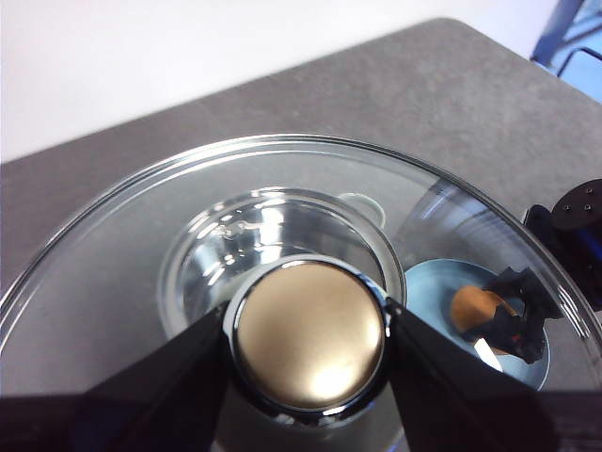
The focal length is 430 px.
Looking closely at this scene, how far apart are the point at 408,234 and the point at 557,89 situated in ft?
1.869

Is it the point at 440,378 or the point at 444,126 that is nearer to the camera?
the point at 440,378

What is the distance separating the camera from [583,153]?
783mm

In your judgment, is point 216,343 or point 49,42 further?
point 49,42

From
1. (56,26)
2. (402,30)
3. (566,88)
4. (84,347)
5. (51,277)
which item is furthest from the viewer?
(402,30)

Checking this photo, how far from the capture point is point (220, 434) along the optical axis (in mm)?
116

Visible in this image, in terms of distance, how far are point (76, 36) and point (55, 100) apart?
4.20 inches

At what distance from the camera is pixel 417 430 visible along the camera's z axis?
10.6 cm

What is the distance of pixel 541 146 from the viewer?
0.788 meters

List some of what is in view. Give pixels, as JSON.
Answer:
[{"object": "steamer", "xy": [274, 236]}, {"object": "glass lid", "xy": [123, 245]}]

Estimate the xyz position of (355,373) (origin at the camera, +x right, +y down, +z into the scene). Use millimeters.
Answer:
(11, 34, 100)

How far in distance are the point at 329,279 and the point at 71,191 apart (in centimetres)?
64.4

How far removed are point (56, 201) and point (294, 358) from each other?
0.645 m

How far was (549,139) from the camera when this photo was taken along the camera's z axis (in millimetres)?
802

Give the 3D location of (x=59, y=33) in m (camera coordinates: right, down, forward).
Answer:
(-0.346, -0.269, 0.597)

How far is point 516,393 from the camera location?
0.244 feet

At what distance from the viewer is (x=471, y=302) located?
0.525 metres

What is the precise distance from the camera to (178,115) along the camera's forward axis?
777 mm
